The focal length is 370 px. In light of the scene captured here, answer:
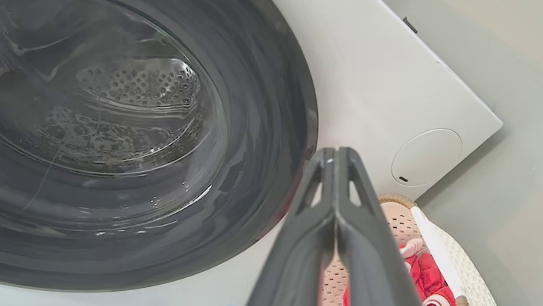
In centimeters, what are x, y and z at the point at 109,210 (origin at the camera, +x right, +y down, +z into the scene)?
(-20.8, 7.5, 54.5)

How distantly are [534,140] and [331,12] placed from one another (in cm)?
36.4

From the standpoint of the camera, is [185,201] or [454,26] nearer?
[185,201]

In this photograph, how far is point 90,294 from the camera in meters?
0.616

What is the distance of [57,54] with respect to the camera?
0.437 meters

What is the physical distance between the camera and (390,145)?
0.495m

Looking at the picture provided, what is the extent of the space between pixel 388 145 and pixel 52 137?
1.365 ft

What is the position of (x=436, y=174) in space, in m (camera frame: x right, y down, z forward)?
(0.253, 0.034, 0.542)

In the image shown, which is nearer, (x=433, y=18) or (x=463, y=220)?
(x=463, y=220)

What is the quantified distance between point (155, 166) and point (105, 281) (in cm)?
18.0

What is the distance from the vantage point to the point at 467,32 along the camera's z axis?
2.319 feet

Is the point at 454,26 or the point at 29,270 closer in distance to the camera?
the point at 29,270

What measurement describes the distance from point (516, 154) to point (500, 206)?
85mm

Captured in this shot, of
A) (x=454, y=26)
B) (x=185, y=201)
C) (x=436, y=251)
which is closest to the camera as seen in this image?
(x=436, y=251)

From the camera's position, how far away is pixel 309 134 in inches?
17.75

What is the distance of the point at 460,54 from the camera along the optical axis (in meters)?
0.694

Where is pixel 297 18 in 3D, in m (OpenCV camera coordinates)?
(0.026, -0.137, 0.382)

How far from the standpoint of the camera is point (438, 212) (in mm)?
580

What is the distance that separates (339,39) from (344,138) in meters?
0.131

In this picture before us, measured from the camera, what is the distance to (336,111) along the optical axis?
0.453m

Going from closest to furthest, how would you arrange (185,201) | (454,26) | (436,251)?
(436,251) < (185,201) < (454,26)

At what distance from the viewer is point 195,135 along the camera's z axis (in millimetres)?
495

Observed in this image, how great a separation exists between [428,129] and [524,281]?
233 mm
